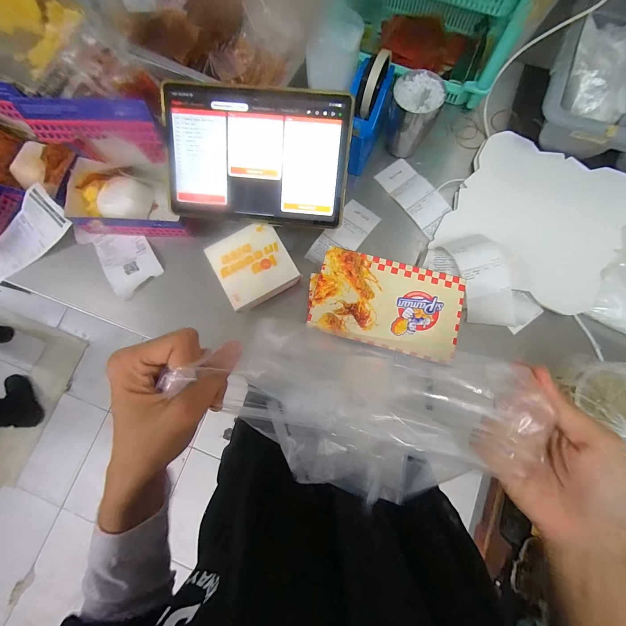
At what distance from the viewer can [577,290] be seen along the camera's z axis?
45.3 cm

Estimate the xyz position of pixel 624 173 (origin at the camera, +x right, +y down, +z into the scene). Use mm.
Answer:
(494, -222, 473)

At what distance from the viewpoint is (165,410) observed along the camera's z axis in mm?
189

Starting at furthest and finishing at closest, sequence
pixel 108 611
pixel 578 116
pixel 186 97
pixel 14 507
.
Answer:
pixel 14 507, pixel 578 116, pixel 186 97, pixel 108 611

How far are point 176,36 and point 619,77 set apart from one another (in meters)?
0.750

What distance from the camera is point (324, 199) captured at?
425 millimetres

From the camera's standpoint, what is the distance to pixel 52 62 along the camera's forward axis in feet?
1.766

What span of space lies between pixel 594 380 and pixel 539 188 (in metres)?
0.330

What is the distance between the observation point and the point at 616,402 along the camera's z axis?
1.064 ft

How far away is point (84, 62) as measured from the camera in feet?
1.727

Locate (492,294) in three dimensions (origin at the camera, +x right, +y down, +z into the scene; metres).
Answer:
(0.253, -0.027, 0.421)

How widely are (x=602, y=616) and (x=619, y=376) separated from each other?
0.239 meters

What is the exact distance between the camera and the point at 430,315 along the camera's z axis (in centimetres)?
35.3

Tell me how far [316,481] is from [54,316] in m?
1.769

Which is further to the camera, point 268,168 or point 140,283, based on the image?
point 140,283

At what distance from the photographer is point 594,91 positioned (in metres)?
0.426

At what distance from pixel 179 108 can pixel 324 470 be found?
18.62 inches

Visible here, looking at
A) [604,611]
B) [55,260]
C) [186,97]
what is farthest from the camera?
[55,260]

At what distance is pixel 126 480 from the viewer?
0.644 ft

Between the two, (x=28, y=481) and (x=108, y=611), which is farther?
(x=28, y=481)

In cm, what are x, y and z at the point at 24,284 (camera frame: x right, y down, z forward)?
(-50.0, -4.9, 51.6)

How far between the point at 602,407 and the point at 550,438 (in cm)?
18.6

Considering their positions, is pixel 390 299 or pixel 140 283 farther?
pixel 140 283
